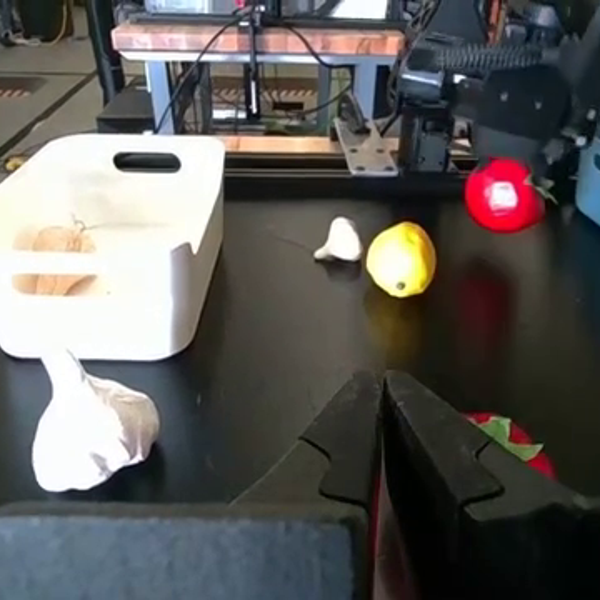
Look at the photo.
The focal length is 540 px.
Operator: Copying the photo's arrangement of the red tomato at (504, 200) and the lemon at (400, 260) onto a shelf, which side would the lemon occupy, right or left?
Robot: left
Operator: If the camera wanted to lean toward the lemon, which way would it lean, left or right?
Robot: right
